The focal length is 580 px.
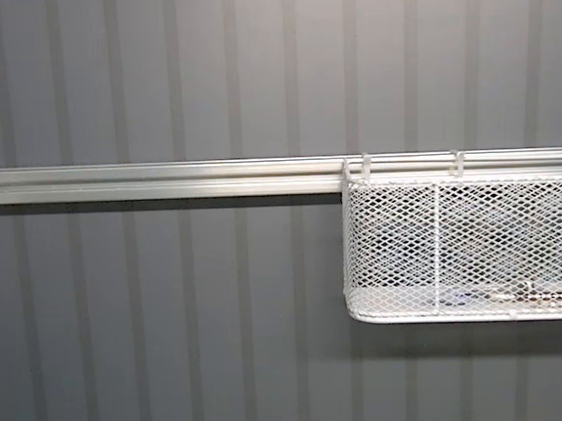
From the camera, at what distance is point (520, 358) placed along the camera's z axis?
58.5cm

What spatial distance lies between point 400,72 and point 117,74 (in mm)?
272

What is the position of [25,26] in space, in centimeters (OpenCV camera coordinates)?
(-24.7, -16.4, 56.7)

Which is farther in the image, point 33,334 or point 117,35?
point 33,334

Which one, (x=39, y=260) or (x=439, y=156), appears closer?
(x=439, y=156)

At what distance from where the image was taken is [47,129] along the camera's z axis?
57.7cm

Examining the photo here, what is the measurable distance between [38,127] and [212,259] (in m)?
0.210

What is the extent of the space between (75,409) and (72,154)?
10.03 inches

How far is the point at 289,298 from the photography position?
1.925 feet

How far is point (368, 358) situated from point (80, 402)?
311mm

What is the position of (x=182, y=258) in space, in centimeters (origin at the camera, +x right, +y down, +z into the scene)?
(-10.1, 4.8, 58.6)

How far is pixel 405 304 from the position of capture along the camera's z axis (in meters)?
0.459

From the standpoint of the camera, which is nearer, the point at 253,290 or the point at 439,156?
the point at 439,156

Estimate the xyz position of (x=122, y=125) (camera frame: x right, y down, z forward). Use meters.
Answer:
(-0.156, -0.077, 0.574)

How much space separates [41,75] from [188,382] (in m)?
0.325

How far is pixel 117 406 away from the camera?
608mm

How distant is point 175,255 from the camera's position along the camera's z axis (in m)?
0.585

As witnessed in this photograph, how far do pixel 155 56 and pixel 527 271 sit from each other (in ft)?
1.265

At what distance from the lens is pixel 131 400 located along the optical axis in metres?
0.607

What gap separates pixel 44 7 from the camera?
56.4cm

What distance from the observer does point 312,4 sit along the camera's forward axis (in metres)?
0.551
